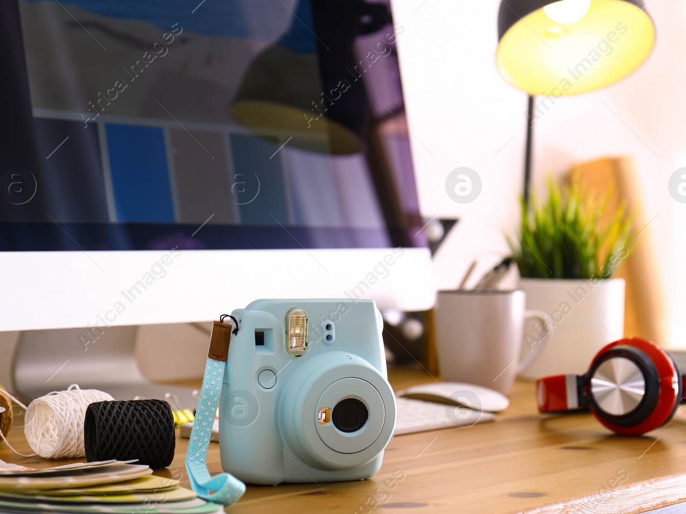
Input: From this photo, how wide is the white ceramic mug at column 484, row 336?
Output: 11.4cm
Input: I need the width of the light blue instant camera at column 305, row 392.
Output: 11.1cm
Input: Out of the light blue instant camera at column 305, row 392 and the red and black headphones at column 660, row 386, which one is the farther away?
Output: The red and black headphones
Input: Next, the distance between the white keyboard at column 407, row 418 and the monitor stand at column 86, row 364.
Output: 28.7cm
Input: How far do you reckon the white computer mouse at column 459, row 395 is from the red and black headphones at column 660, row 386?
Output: 18.8cm
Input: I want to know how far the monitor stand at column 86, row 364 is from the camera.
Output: 86.3cm
